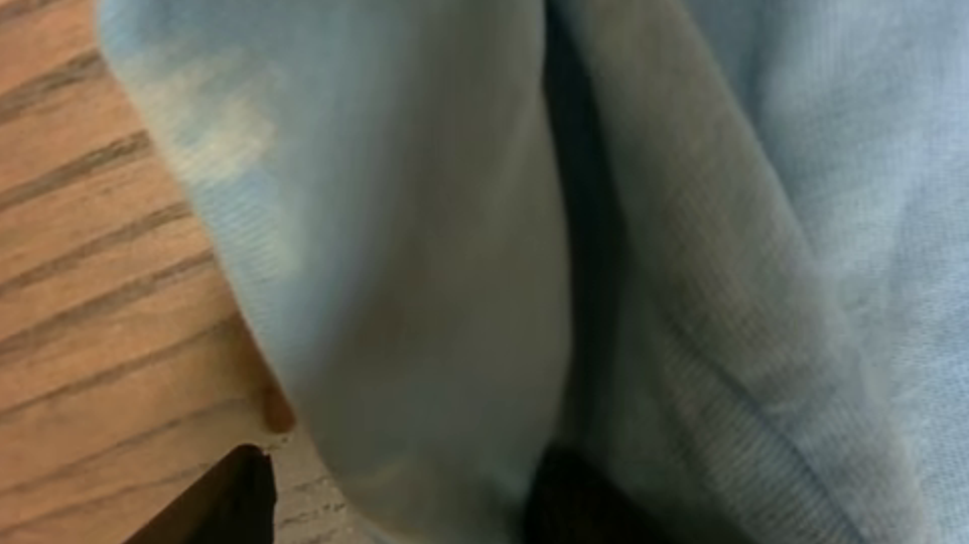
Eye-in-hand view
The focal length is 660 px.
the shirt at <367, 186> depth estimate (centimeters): 9
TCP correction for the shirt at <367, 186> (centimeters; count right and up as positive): [+0, +4]
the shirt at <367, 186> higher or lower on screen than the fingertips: higher
